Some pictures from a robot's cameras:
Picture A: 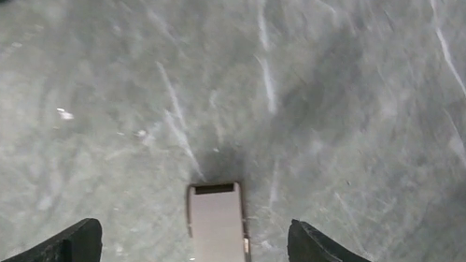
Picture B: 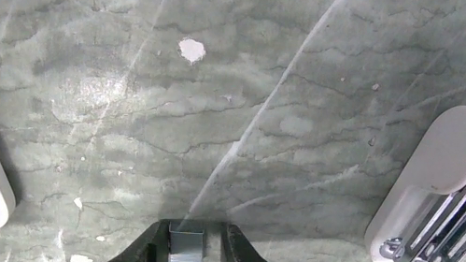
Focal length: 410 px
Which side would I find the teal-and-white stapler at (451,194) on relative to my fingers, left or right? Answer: The answer is right.
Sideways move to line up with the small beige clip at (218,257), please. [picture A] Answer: Something like 1.0 cm to the right.
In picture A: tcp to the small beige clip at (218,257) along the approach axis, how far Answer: It's 0.8 cm.
